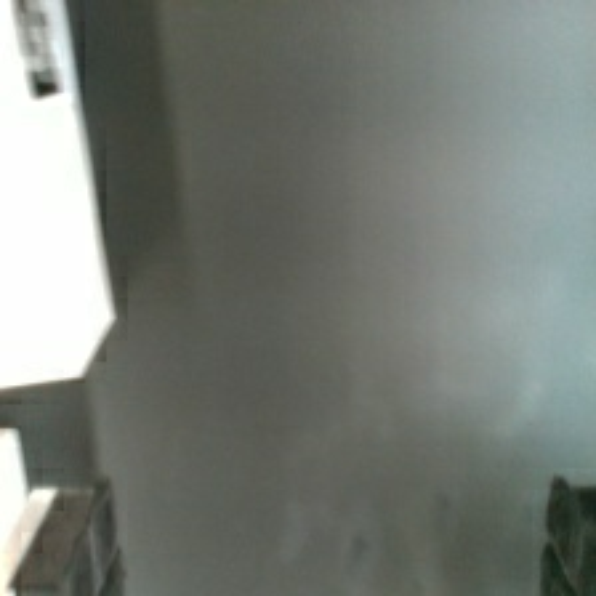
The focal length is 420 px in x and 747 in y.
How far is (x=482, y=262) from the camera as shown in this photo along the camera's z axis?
169 mm

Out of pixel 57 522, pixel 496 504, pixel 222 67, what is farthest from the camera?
pixel 496 504

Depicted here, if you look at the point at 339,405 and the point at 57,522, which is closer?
the point at 57,522

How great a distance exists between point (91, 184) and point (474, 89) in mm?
146

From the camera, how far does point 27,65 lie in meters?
0.13

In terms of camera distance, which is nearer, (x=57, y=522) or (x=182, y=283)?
(x=57, y=522)

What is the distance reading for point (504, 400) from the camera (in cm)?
18.1

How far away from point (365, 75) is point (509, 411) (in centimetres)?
10.2

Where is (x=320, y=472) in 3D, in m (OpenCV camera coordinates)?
(0.008, 0.045, 0.186)

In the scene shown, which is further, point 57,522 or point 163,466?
point 163,466

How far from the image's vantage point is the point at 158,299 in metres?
0.17

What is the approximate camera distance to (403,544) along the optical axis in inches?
7.60

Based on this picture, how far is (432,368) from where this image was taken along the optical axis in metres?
0.18

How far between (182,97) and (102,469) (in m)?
0.10

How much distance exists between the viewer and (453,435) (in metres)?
0.18

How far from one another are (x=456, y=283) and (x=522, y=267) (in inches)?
1.05

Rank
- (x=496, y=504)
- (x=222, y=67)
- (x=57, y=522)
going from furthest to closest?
(x=496, y=504) > (x=222, y=67) > (x=57, y=522)

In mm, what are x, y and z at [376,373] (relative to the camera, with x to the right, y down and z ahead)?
(31, 19, 178)

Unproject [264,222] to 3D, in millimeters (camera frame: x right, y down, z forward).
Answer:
(-15, -16, 165)

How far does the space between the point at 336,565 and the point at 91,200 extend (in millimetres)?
136

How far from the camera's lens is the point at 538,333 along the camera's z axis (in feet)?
0.58

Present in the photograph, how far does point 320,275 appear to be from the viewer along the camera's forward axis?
0.555 ft

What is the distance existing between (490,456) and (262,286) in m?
0.11
